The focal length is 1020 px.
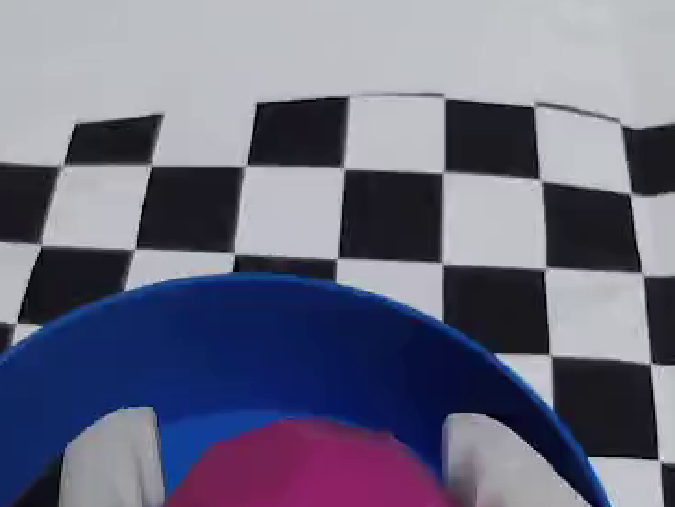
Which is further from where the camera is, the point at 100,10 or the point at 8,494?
the point at 100,10

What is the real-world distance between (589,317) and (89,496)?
11.9 cm

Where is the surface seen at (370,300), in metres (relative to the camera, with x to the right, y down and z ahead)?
(0.005, 0.007, 0.143)

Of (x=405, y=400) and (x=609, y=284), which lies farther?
(x=609, y=284)

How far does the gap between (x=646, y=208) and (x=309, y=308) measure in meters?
0.087

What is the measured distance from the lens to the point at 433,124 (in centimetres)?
21.1

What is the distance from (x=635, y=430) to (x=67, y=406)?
0.321 feet

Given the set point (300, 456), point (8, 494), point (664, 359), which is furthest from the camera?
point (664, 359)

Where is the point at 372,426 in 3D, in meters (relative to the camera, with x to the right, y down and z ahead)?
(0.006, 0.029, 0.172)

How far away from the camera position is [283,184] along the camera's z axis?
8.04 inches

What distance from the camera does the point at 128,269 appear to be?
0.193 m

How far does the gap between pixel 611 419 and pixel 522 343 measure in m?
0.022

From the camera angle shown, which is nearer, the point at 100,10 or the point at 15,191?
the point at 15,191

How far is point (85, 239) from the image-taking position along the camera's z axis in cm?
19.8

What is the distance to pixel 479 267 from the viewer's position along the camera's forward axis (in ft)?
0.631

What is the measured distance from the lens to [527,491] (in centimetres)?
9.2

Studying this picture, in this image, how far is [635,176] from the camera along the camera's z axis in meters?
0.206

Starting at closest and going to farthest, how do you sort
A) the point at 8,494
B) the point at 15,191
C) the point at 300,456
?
the point at 300,456
the point at 8,494
the point at 15,191

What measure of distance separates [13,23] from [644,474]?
17.8 centimetres

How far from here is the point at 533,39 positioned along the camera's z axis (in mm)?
228

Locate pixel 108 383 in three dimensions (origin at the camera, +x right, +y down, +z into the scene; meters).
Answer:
(-0.036, 0.021, 0.157)

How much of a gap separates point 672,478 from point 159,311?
0.093 metres

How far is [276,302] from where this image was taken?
0.488ft
